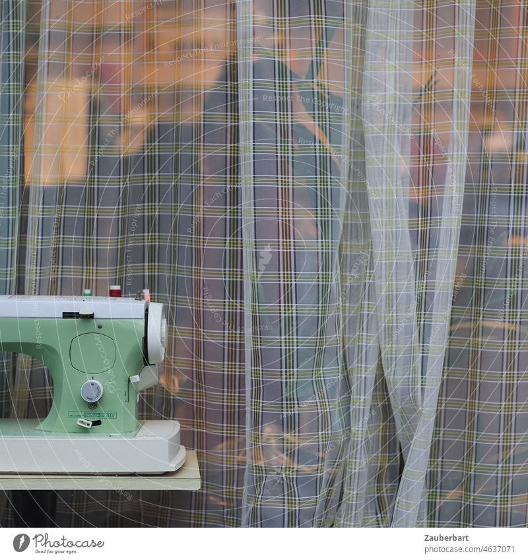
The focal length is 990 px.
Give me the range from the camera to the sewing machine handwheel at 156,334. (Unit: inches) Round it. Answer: 61 inches or so.
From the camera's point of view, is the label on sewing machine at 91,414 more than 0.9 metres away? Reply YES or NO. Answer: YES
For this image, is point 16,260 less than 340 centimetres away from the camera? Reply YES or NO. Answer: YES
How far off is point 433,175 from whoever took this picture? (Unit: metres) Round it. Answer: Point 433,175 sits about 1.74 metres away.
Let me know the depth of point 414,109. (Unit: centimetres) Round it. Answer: 175 centimetres.
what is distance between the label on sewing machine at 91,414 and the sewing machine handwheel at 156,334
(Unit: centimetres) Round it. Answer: About 16 centimetres apart.
